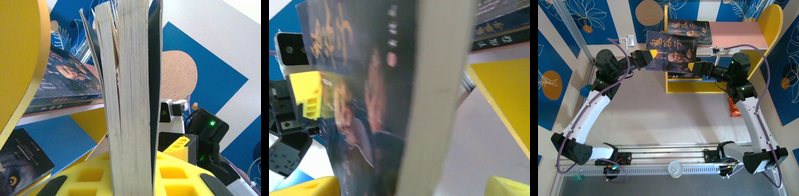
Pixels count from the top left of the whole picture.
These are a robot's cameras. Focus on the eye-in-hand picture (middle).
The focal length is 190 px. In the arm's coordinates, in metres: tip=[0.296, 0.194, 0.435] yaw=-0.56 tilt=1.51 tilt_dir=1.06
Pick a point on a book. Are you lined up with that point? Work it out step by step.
Book: pixel (391, 122)
Going straight down, the gripper lands at: (412, 185)
Offset right in the picture ≈ 0.020 m (measured parallel to the ground, though from here the point appears left of the landing spot)
Offset up in the picture ≈ -0.006 m (measured parallel to the ground, though from here the point appears above the landing spot)
Picture right, in the arm's axes = (cos(yaw), sin(yaw)) = (cos(-0.56), sin(-0.56)) = (0.847, -0.531)
Picture up, in the arm's axes = (-sin(yaw), cos(yaw)) = (0.531, 0.847)
Move = offset right * picture right + offset up * picture up = 0.020 * (0.847, -0.531) + (-0.006) * (0.531, 0.847) = (0.014, -0.016) m
Target = tip + move = (0.296, 0.194) + (0.014, -0.016) = (0.310, 0.178) m
Distance to move = sqrt(0.014^2 + (-0.016)^2) = 0.021 m
Lined up (within 0.02 m)? 0.021 >= 0.02, so no
